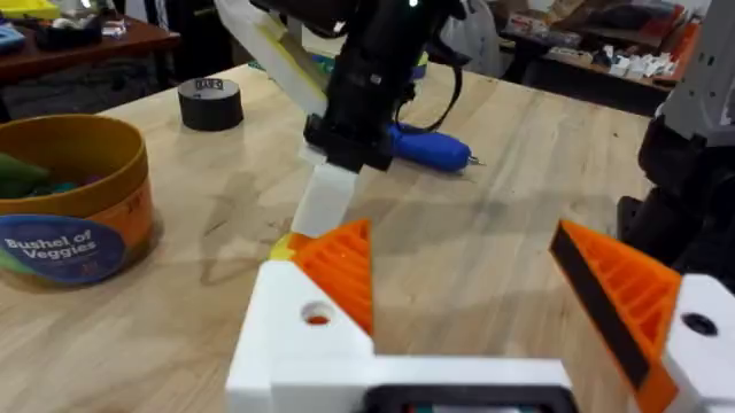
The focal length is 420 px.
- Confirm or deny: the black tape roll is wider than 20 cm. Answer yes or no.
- no
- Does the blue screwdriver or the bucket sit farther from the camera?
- the blue screwdriver
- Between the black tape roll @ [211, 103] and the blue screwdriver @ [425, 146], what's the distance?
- 29.8 cm
